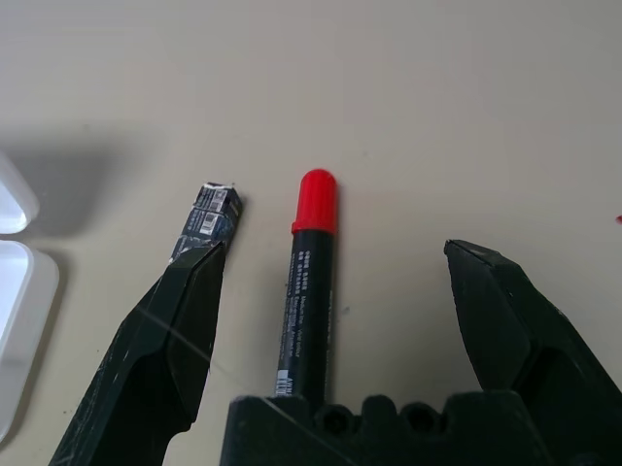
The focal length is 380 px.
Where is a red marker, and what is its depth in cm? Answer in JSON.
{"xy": [308, 282], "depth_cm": 14.3}
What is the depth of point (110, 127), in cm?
20.6
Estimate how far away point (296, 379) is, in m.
0.126
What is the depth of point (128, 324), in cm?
8.2
